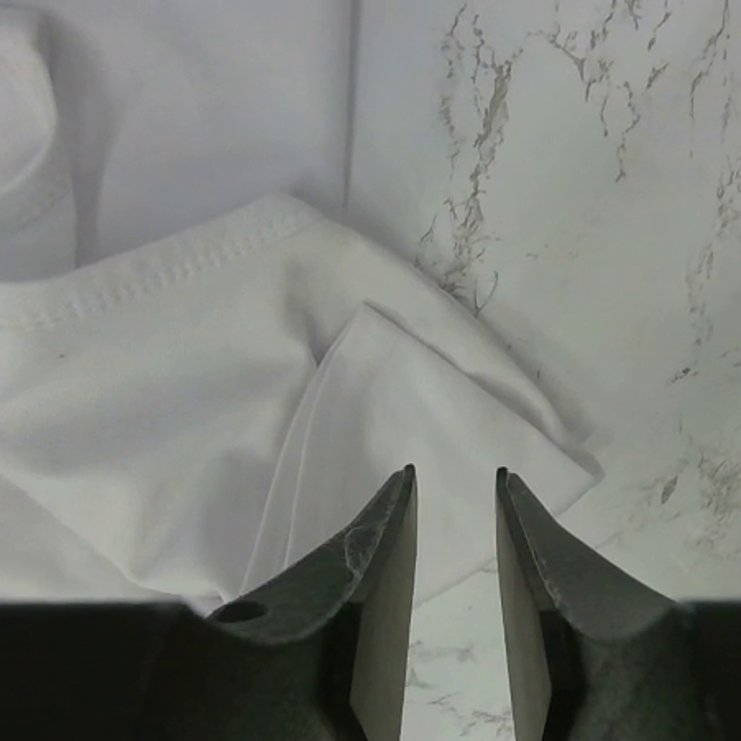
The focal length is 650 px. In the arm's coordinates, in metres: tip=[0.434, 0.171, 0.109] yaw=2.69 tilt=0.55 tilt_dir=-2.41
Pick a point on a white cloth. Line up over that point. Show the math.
White cloth: at (148, 439)
Where the gripper would land: (397, 365)
Error right in the image ≈ -0.080 m
Error up in the image ≈ -0.008 m
Image right, in the arm's axes = (cos(yaw), sin(yaw)) = (cos(2.69), sin(2.69)) = (-0.900, 0.436)
Image up, in the arm's axes = (-sin(yaw), cos(yaw)) = (-0.436, -0.900)
Move = error right * image right + error up * image up = -0.080 * (-0.900, 0.436) + (-0.008) * (-0.436, -0.900) = (0.075, -0.028) m
New position = tip + move = (0.434, 0.171) + (0.075, -0.028) = (0.509, 0.143) m
Length of the move = sqrt(0.075^2 + (-0.028)^2) = 0.080 m
Already lined up (within 0.02 m)? 0.080 >= 0.02, so no
